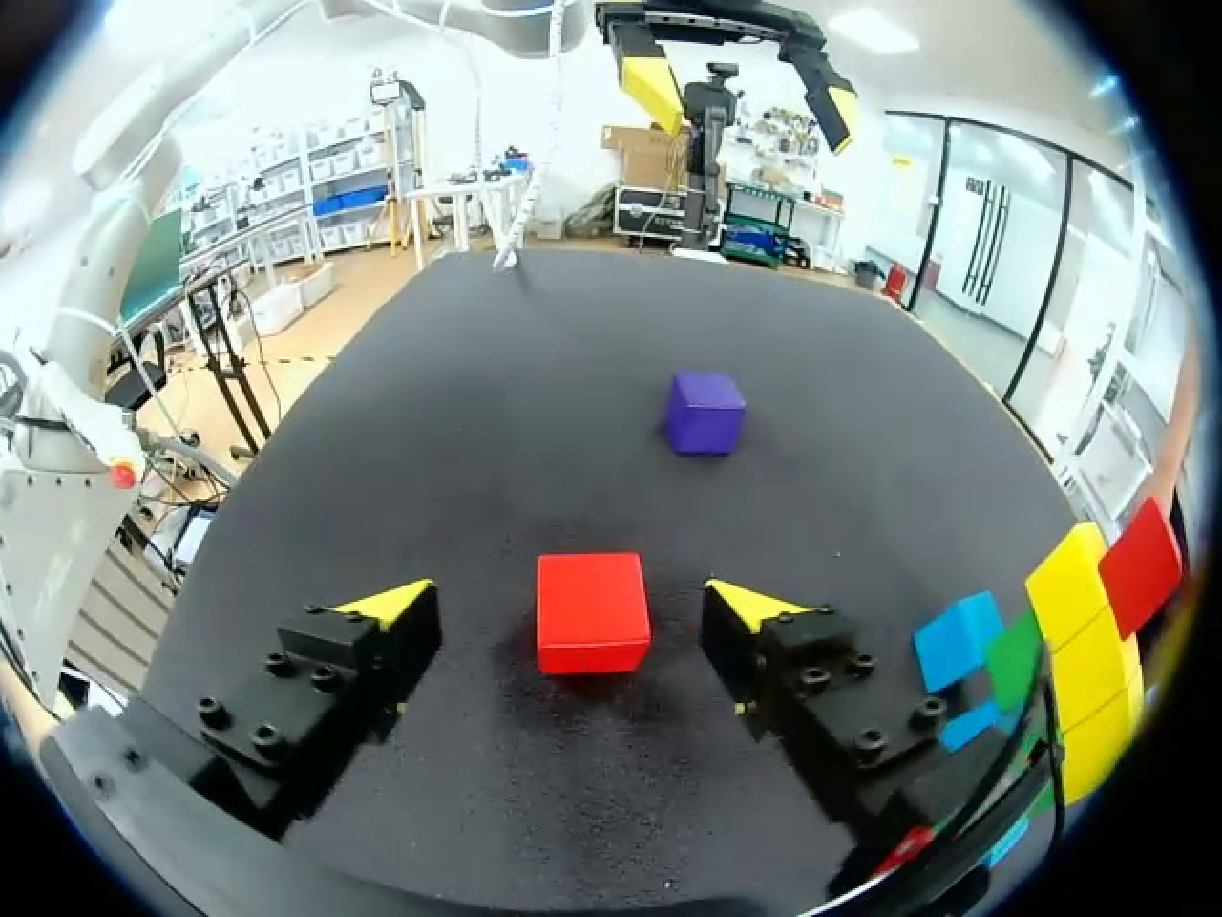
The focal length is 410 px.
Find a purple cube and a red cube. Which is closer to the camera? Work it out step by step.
Purple cube: at (707, 409), depth ~ 17.8 cm
Red cube: at (592, 612), depth ~ 10.2 cm
Depths: 10.2 < 17.8
Closer to the camera: red cube
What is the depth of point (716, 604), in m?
0.093
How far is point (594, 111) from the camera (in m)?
2.871
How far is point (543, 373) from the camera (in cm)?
24.5
